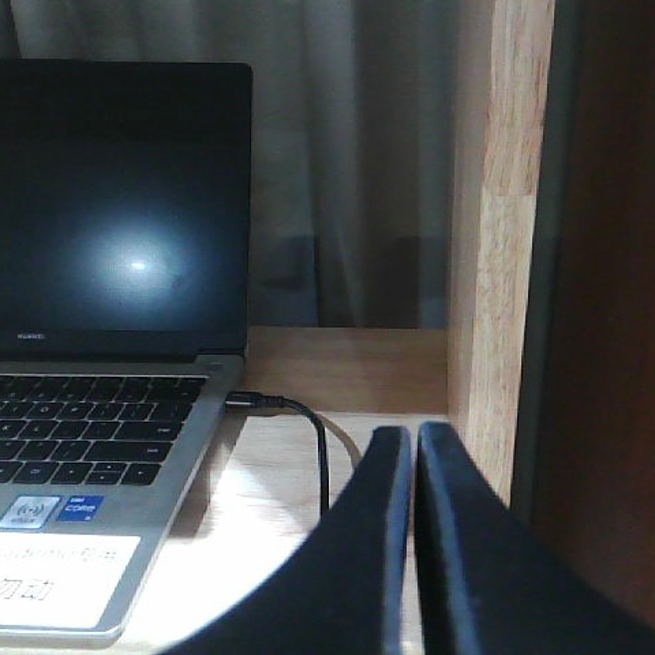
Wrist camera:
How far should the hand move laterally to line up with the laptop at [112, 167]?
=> Looks like 211 millimetres to the left.
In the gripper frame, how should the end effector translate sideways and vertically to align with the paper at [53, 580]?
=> Move the gripper 162 millimetres to the left and 159 millimetres down.
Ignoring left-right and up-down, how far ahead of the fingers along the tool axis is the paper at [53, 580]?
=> 145 millimetres along the approach axis.
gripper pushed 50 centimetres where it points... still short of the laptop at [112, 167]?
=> No.
